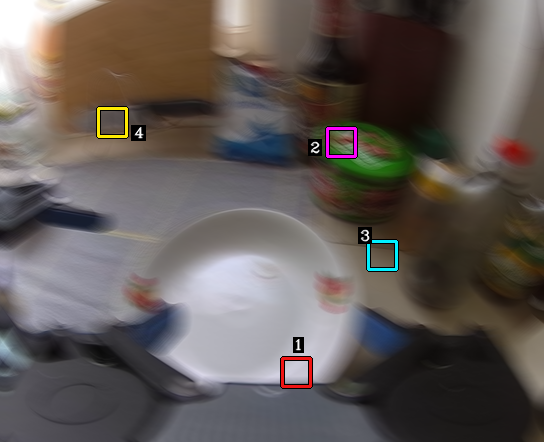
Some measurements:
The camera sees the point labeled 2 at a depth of 29 cm.
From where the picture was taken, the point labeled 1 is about 18 cm away.
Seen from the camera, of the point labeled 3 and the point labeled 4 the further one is the point labeled 4.
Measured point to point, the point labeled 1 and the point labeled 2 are 23 cm apart.
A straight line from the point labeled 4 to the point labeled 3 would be 47 cm long.
